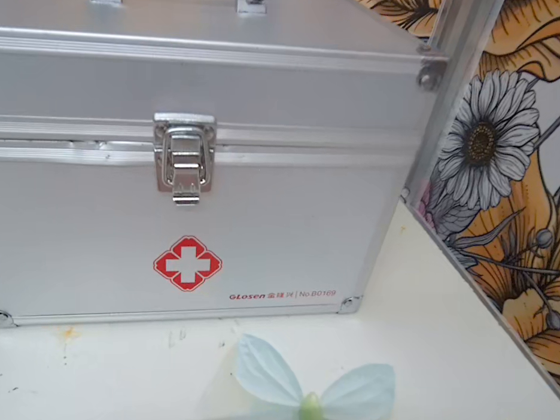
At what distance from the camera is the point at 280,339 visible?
0.857 feet

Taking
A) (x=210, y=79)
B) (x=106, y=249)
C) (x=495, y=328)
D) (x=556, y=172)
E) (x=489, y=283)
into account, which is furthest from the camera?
(x=489, y=283)

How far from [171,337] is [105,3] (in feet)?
0.586

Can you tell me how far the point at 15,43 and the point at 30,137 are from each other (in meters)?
0.036

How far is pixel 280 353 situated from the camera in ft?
0.828

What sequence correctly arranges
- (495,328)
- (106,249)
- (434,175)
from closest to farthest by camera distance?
(106,249)
(495,328)
(434,175)

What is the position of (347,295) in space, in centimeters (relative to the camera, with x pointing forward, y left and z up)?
(28.3, -4.6, -5.8)

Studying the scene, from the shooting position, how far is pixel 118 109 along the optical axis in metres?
0.184

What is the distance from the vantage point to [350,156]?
227 mm

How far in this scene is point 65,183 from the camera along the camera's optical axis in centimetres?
19.4

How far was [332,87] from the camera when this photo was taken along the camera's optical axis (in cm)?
20.7

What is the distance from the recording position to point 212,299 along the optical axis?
257mm

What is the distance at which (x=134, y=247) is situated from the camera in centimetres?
22.3

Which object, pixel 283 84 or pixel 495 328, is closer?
pixel 283 84

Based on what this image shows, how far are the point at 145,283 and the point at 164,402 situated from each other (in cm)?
6.8

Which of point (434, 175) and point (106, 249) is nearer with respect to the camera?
point (106, 249)

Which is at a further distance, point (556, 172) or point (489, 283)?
point (489, 283)

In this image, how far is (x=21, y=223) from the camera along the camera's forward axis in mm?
199

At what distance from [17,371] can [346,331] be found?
21.1 cm

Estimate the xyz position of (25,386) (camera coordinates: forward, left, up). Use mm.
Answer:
(204, 146, -93)

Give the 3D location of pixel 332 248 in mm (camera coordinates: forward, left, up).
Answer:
(256, -32, -24)

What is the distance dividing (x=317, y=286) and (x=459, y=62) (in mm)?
315

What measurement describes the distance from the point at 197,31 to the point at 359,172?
10.6 cm
